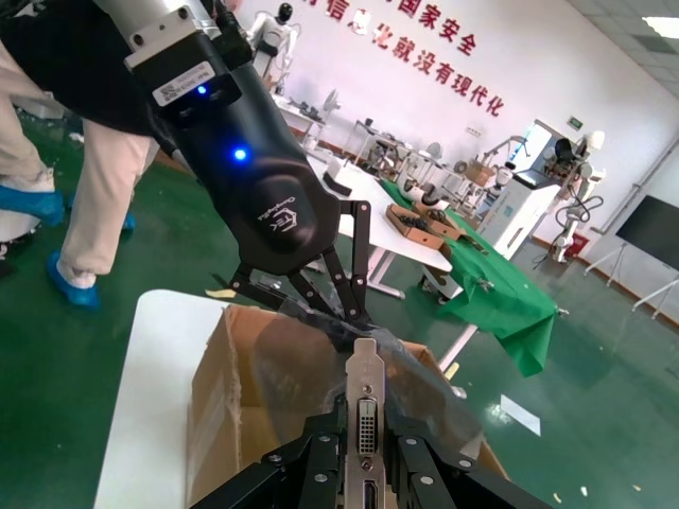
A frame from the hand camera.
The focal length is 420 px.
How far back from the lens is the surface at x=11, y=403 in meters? 1.14 m
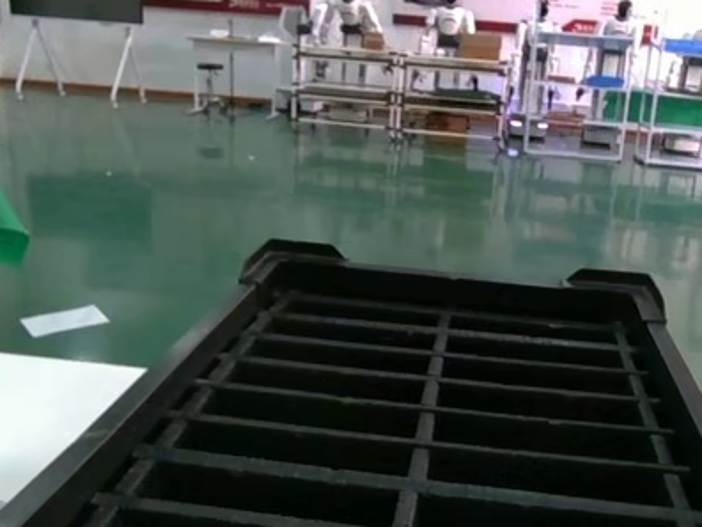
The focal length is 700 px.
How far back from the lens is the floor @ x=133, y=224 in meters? 3.79 m
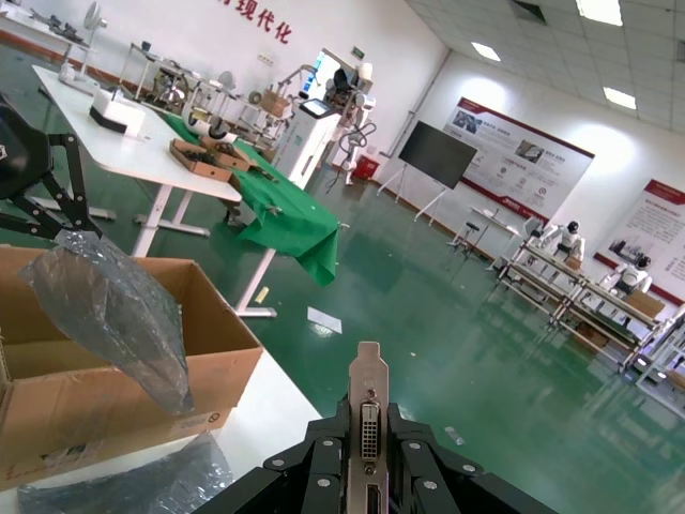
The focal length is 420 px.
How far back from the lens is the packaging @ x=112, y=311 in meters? 0.31 m
